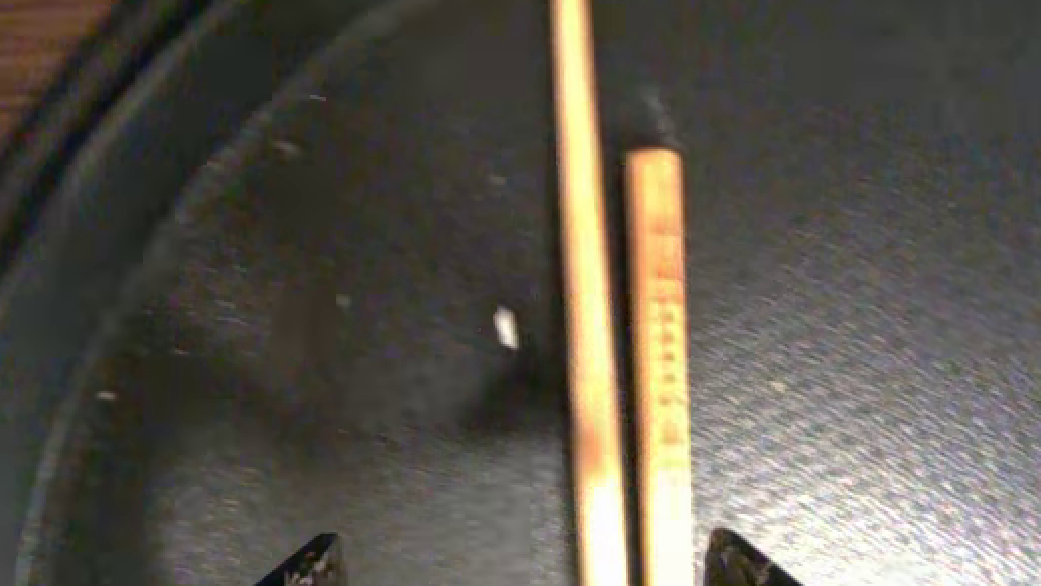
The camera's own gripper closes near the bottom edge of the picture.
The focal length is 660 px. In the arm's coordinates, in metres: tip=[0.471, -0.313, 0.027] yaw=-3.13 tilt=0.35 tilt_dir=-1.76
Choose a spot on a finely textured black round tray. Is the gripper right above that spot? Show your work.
Finely textured black round tray: at (933, 335)
Going straight down, the gripper lands at: (516, 501)
Gap right in the image ≈ 0.078 m
Gap up in the image ≈ 0.031 m
Image right, in the arm's axes = (cos(yaw), sin(yaw)) = (cos(-3.13), sin(-3.13)) = (-1.000, -0.012)
Image up, in the arm's axes = (-sin(yaw), cos(yaw)) = (0.012, -1.000)
Move = gap right × image right + gap up × image up = 0.078 × (-1.000, -0.012) + 0.031 × (0.012, -1.000) = (-0.078, -0.032) m
New position = tip + move = (0.471, -0.313) + (-0.078, -0.032) = (0.393, -0.345) m
Distance to move = √((-0.078)² + (-0.032)²) = 0.084 m
Lined up (within 0.02 m)? 0.084 ≥ 0.02, so no
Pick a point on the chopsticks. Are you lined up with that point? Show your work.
Chopsticks: at (584, 377)
Going straight down, the gripper lands at: (516, 501)
Gap right in the image ≈ 0.012 m
Gap up in the image ≈ 0.024 m
Image right, in the arm's axes = (cos(yaw), sin(yaw)) = (cos(-3.13), sin(-3.13)) = (-1.000, -0.012)
Image up, in the arm's axes = (-sin(yaw), cos(yaw)) = (0.012, -1.000)
Move = gap right × image right + gap up × image up = 0.012 × (-1.000, -0.012) + 0.024 × (0.012, -1.000) = (-0.012, -0.024) m
New position = tip + move = (0.471, -0.313) + (-0.012, -0.024) = (0.459, -0.337) m
Distance to move = √((-0.012)² + (-0.024)²) = 0.027 m
Lined up (within 0.02 m)? 0.027 ≥ 0.02, so no
